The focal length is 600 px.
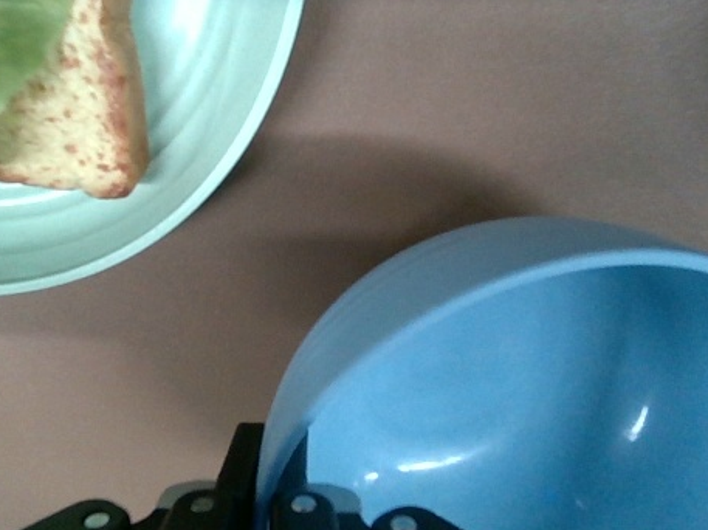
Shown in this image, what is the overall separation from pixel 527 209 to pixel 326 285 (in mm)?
67

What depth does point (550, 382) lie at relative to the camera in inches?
7.39

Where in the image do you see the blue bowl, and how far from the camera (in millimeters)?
(550, 417), 190 millimeters

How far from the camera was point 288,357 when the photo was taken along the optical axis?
21.2 centimetres

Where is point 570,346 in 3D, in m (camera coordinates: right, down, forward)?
(0.063, 0.024, 0.181)

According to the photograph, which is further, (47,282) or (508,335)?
(508,335)

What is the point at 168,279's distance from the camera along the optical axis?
0.193 m

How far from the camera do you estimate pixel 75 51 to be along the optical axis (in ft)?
0.424

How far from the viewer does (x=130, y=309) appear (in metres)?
0.199

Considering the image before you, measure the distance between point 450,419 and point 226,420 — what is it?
8.7cm

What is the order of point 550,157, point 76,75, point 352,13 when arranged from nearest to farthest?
point 76,75 → point 352,13 → point 550,157

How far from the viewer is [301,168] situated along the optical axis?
6.88 inches

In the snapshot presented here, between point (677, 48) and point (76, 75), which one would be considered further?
point (677, 48)

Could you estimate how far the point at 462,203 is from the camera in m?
0.184

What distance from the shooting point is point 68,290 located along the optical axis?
0.635 feet

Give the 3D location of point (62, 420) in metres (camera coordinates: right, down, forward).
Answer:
(-0.113, 0.060, 0.225)

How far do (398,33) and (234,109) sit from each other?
4.9 centimetres

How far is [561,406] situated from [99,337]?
0.154 metres
